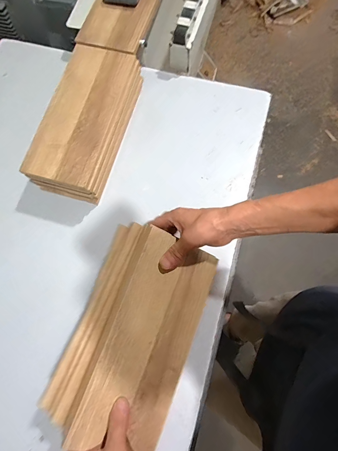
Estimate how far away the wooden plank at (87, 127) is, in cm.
52.7
